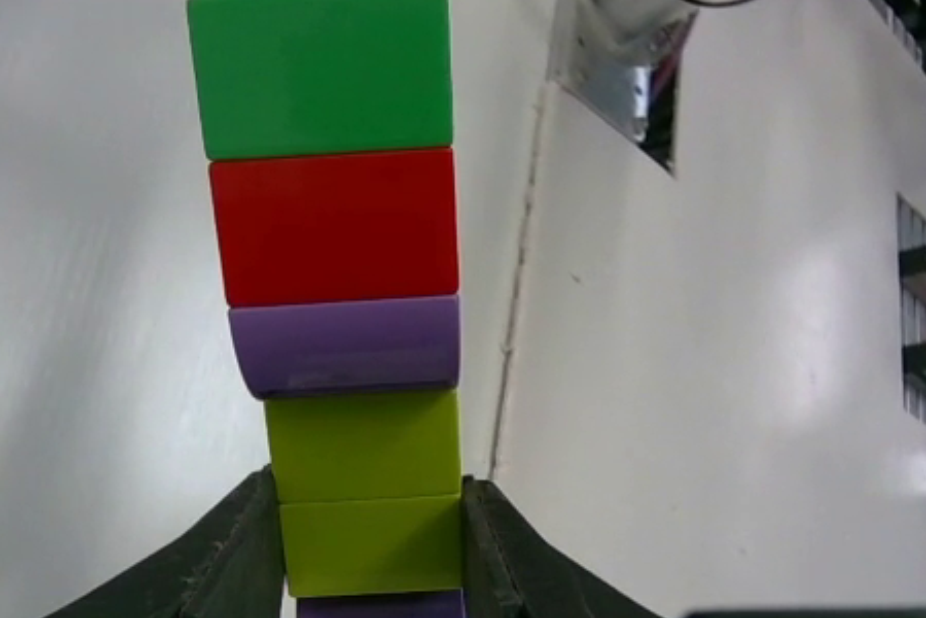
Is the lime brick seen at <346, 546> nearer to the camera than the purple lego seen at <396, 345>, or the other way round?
the purple lego
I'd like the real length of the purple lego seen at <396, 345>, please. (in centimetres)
3.1 cm
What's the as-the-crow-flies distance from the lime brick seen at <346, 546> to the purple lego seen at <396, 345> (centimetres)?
4.2 cm
